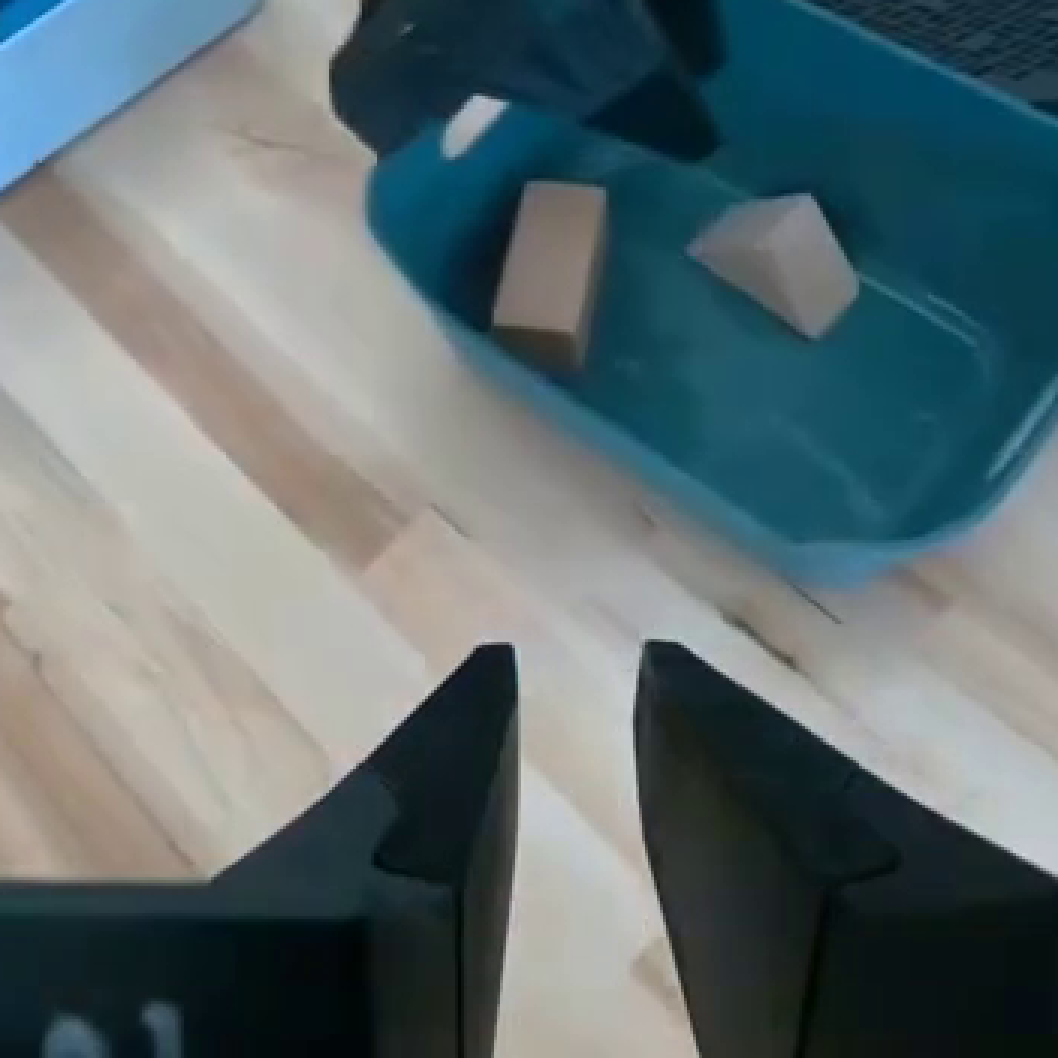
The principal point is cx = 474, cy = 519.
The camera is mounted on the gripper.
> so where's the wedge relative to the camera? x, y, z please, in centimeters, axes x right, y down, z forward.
(10.1, -9.0, 33.8)
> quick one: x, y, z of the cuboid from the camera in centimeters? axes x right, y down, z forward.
(2.6, -8.8, 33.8)
